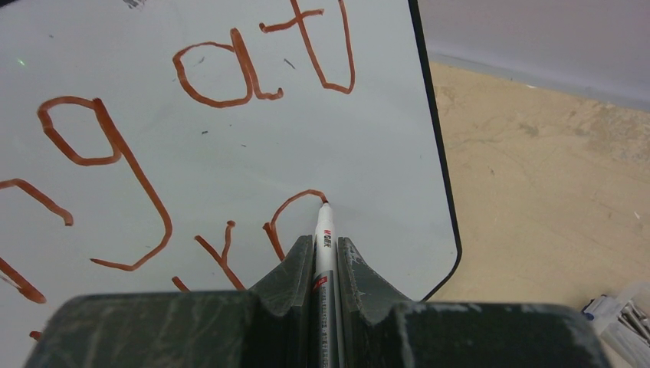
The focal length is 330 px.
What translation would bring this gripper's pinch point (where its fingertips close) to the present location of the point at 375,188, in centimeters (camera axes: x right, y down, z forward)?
(2.7, -2.6, 4.1)

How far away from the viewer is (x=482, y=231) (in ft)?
1.116

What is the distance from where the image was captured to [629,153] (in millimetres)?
371

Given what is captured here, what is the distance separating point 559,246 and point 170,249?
0.353 meters

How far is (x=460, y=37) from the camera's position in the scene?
1.444ft

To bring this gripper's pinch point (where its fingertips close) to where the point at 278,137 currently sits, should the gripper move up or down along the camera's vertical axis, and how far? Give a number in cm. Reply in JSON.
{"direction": "up", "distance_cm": 4.9}

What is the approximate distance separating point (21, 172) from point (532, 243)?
1.253ft

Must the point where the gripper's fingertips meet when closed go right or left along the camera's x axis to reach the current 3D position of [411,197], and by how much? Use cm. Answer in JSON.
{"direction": "right", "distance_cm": 5.2}

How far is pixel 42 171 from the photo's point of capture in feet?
0.362

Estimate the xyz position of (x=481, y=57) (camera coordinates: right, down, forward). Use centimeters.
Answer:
(20.3, -17.8, 44.6)

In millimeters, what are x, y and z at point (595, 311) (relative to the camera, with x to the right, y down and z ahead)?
(219, 102, 272)

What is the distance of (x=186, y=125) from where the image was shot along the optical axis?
127 millimetres

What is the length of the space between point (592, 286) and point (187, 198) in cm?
36.4

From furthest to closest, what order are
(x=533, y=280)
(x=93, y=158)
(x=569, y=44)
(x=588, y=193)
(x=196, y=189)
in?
(x=569, y=44) → (x=588, y=193) → (x=533, y=280) → (x=196, y=189) → (x=93, y=158)

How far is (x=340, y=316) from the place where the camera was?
0.101 metres

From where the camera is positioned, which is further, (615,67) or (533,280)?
(615,67)

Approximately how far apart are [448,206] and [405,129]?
0.075 meters

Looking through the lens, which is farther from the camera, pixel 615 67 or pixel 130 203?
pixel 615 67

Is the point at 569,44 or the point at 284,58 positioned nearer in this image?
the point at 284,58

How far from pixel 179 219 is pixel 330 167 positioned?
7.4 cm

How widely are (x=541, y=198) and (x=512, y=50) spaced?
0.671 ft

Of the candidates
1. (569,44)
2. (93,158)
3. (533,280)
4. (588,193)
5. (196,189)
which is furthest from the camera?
(569,44)

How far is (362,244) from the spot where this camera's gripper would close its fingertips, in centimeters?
5.6

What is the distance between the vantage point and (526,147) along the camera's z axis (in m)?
0.381

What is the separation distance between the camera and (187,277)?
153 millimetres

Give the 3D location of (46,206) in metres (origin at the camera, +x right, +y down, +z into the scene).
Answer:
(-0.100, 0.006, 0.115)

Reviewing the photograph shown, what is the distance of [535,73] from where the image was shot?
1.414ft
